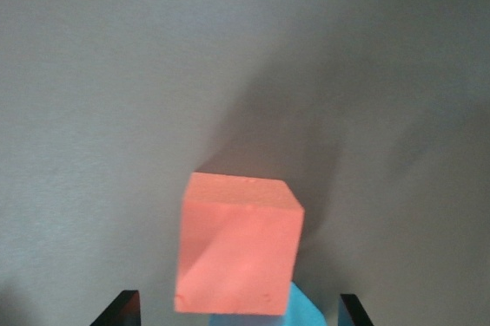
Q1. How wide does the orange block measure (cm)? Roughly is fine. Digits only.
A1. 6

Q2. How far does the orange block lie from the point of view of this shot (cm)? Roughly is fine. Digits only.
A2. 17

